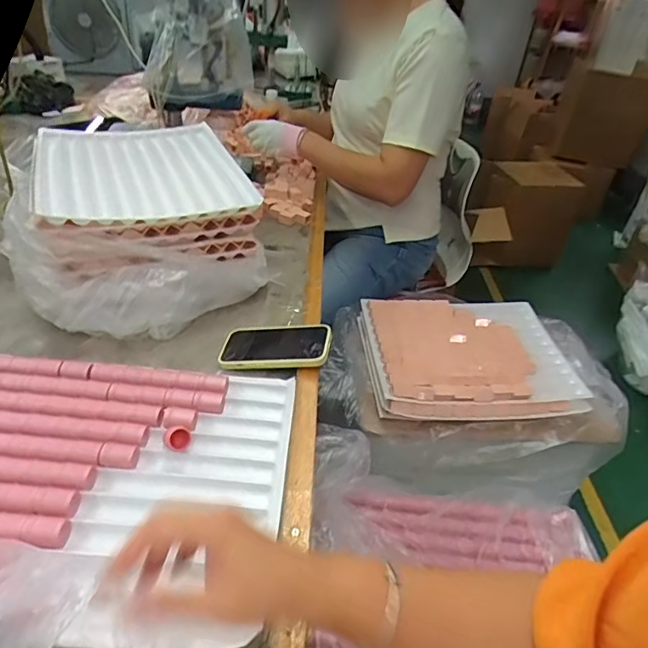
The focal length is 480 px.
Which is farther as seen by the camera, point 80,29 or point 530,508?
point 80,29

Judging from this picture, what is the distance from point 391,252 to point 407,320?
0.20 metres

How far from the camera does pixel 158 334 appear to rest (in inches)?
27.14

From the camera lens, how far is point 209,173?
2.671 feet

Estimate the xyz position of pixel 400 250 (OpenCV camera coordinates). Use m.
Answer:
(0.181, -0.175, 1.148)

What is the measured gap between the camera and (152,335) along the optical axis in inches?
27.23

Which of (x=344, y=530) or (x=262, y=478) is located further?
(x=344, y=530)

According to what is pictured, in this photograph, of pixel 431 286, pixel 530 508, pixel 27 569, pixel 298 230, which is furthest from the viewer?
pixel 431 286

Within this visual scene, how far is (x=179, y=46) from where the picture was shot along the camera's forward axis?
3.258ft

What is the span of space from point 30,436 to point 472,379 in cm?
70.4

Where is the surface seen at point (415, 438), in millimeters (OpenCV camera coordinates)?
(169, 211, 889)

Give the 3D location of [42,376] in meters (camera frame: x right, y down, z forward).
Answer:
(-0.345, 0.064, 0.592)

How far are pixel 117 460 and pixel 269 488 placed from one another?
0.16 meters

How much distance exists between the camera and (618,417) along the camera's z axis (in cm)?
89.9

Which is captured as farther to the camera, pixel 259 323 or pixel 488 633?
pixel 259 323

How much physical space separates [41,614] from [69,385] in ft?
1.02

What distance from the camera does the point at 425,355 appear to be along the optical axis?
0.95 meters

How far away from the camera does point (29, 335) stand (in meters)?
0.68

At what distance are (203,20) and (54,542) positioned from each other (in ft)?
3.12

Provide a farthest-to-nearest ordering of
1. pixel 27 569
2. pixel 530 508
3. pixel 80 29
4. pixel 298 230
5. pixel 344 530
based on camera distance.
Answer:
1. pixel 80 29
2. pixel 298 230
3. pixel 530 508
4. pixel 344 530
5. pixel 27 569

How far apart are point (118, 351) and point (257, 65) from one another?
65.97 inches

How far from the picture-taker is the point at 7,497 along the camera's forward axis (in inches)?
18.07

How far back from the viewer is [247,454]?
538 mm
